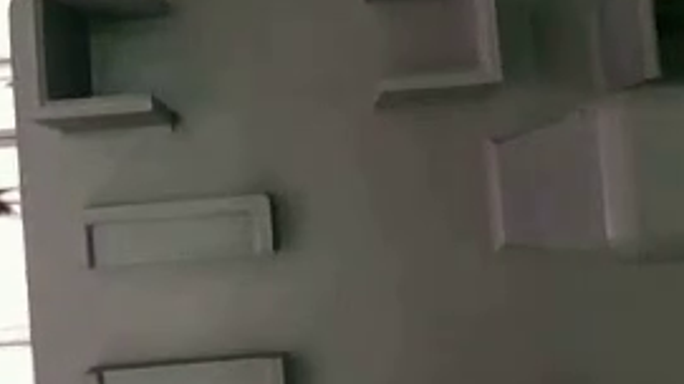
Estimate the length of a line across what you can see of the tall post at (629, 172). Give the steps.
Physical size ≈ 2.8 cm
Opposite edges: (626, 91), (633, 255)
Size in the image = √((633 − 626)² + (255 − 91)²) = 164 px
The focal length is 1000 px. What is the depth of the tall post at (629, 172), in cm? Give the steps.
Distance from the camera = focal length × physical size / size in the image = 1000 × 2.8 / 164 = 17.1 cm
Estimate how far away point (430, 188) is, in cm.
30.3
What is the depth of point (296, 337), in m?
0.30
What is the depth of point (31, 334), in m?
0.30
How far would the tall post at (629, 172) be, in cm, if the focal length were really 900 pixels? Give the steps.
Distance from the camera = focal length × physical size / size in the image = 900 × 2.8 / 164 = 15.4 cm
